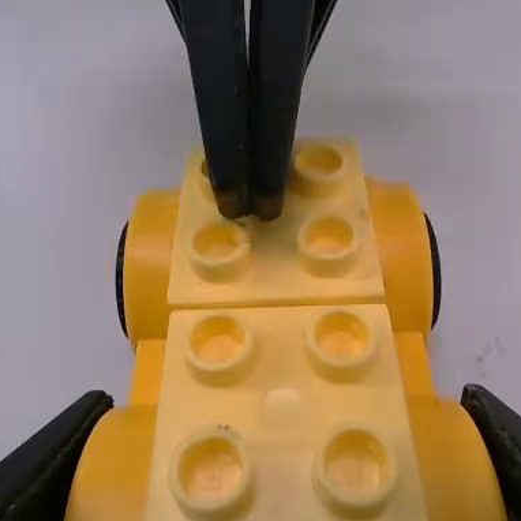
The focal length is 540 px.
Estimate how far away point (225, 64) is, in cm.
6.9
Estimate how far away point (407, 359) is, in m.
0.09
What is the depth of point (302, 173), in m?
0.09
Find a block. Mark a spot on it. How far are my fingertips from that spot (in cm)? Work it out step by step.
Where the fingertips would meet: pixel (283, 419), depth ≈ 9.5 cm
Block: pixel (283, 434), depth ≈ 6.6 cm
Ahead = object depth - fingertip depth = 6.6 - 9.5 = -2.9 cm
Right of the fingertips ≈ 0.0 cm
Down from the fingertips ≈ -0.9 cm
Total distance = √(ahead² + right² + down²) = √((-2.9)² + 0.0² + (-0.9)²) = 3.0 cm
